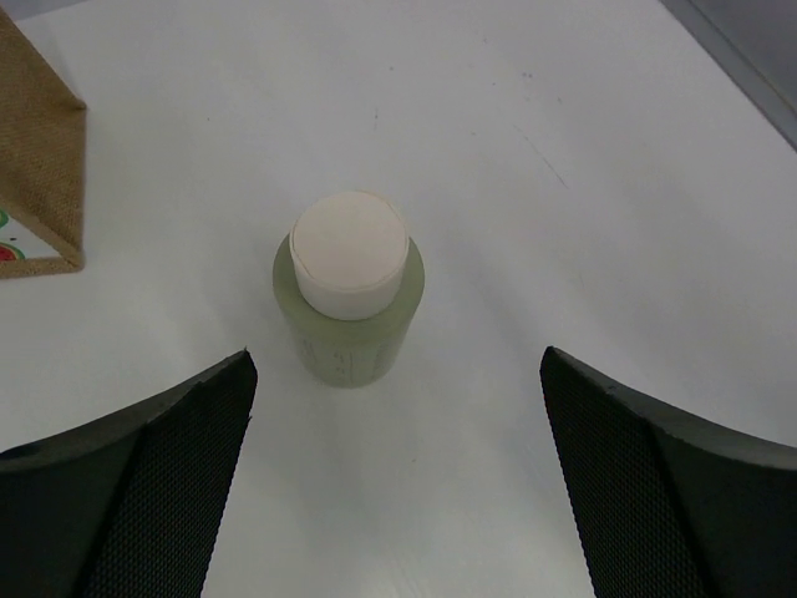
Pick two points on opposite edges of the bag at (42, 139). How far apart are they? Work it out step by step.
True size ≈ 14.3 cm
Edges: (42, 57), (42, 274)
Apparent size = 274 - 57 = 217 px
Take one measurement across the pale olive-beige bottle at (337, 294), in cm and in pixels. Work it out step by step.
True size ≈ 6.8 cm
Edges: (284, 316), (422, 260)
Apparent size = sqrt((422 - 284)^2 + (316 - 260)^2) = 149 px
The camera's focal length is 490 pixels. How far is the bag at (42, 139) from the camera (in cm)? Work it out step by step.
Depth = focal length * true size / apparent size = 490 * 14.3 / 217 = 32.3 cm
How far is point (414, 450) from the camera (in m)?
0.316
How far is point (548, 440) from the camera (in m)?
0.326
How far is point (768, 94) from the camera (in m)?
0.450
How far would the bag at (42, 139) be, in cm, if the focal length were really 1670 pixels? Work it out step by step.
Depth = focal length * true size / apparent size = 1670 * 14.3 / 217 = 110.1 cm
